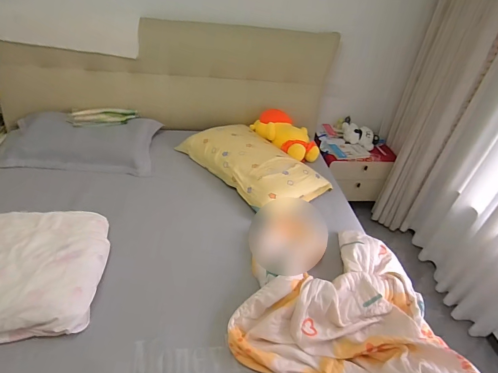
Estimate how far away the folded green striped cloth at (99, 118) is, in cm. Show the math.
Edge pixels: (68, 119), (138, 114)
Actual size ≈ 36.9 cm
Size in pixels = √((138 − 68)² + (119 − 114)²) = 70 px
Focal length ≈ 320 px
Depth = focal length × actual size / size in pixels = 320 × 36.9 / 70 = 168.7 cm
